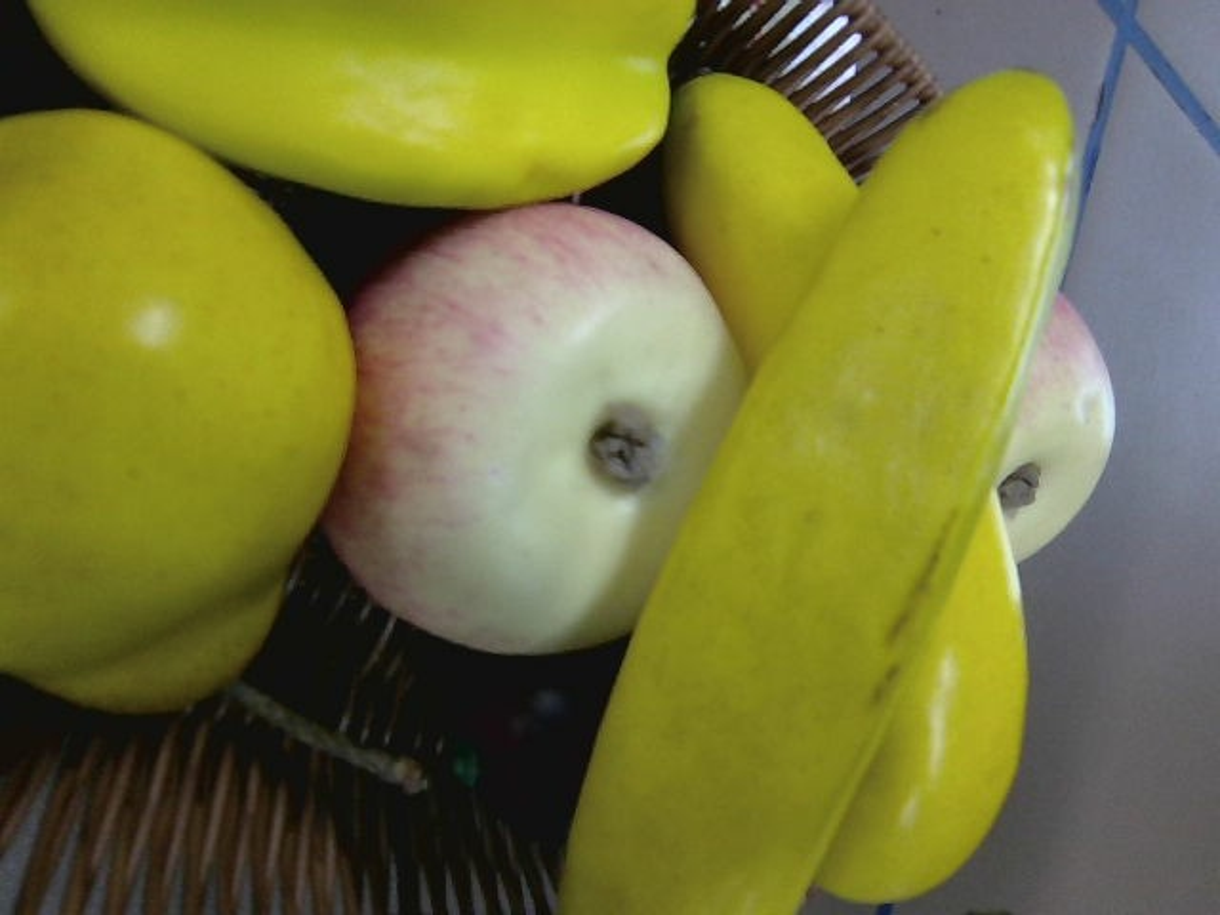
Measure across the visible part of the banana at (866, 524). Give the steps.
Real size ≈ 3.6 cm
Edges: (717, 455), (957, 567)
Apparent size = √((957 - 717)² + (567 - 455)²) = 265 px
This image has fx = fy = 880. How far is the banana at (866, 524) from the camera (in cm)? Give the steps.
Distance from the camera = focal length · real size / apparent size = 880 · 3.6 / 265 = 12.0 cm
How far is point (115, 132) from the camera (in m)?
0.108
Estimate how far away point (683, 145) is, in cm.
17.7
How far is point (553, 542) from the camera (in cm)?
13.1
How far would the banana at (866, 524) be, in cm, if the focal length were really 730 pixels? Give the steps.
Distance from the camera = focal length · real size / apparent size = 730 · 3.6 / 265 = 9.9 cm
